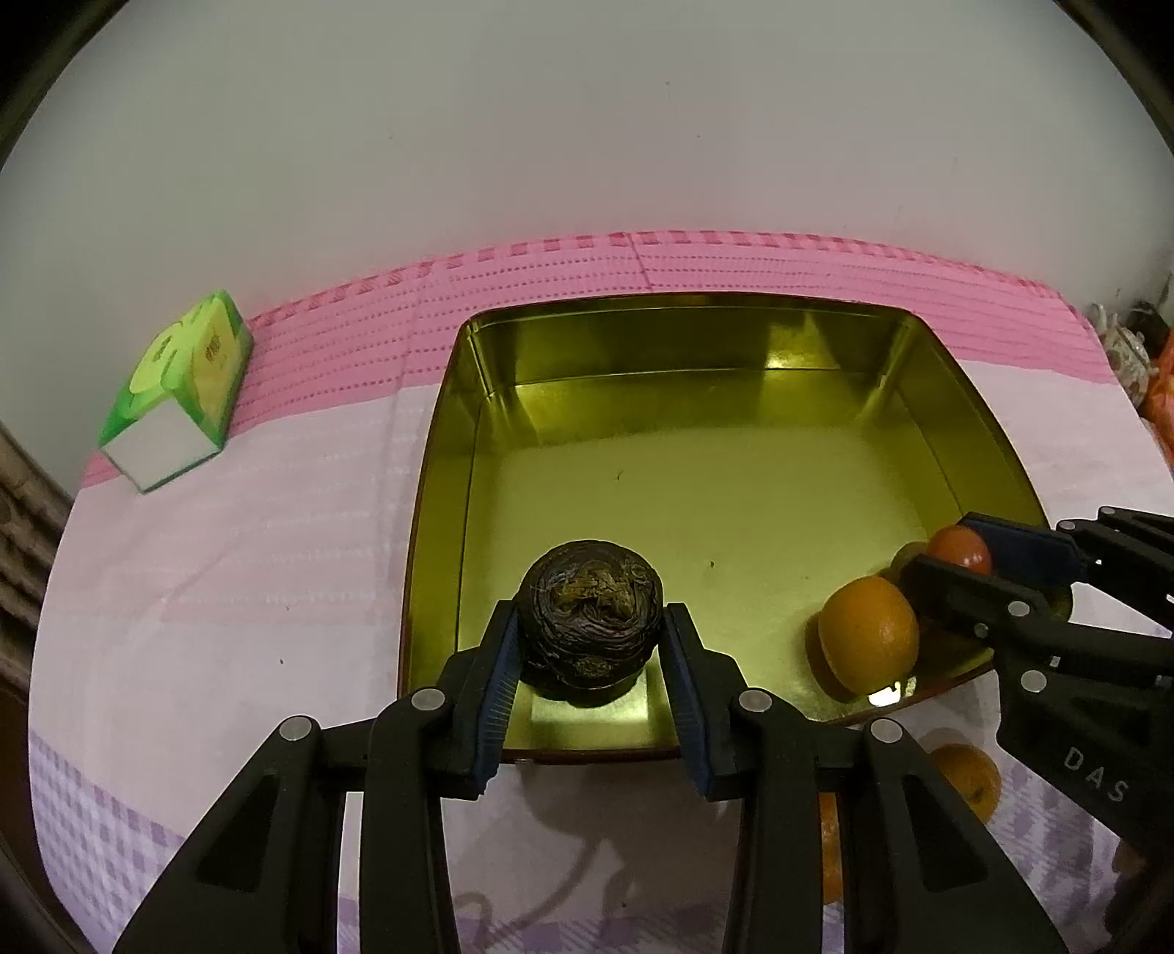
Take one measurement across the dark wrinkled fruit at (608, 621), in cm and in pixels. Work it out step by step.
Actual size ≈ 3.6 cm
Endpoints: (520, 630), (661, 617)
Size in pixels = √((661 - 520)² + (630 - 617)²) = 142 px
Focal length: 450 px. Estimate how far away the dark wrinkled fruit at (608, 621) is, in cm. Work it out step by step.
Distance = focal length · actual size / size in pixels = 450 · 3.6 / 142 = 11.4 cm
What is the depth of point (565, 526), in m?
0.183
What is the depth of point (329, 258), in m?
0.298
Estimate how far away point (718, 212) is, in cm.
30.8
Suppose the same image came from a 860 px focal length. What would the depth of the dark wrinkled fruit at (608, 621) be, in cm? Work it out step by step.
Distance = focal length · actual size / size in pixels = 860 · 3.6 / 142 = 21.8 cm
